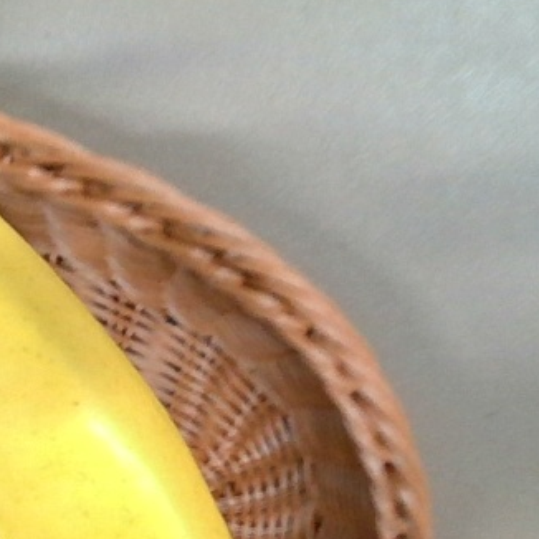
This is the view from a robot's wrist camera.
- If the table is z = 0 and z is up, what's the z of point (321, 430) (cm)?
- about 2.7 cm
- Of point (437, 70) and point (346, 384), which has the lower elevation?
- point (437, 70)
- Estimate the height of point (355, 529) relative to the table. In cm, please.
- about 4.0 cm
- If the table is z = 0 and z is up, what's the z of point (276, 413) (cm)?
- about 1.7 cm
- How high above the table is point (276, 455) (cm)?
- about 1.5 cm
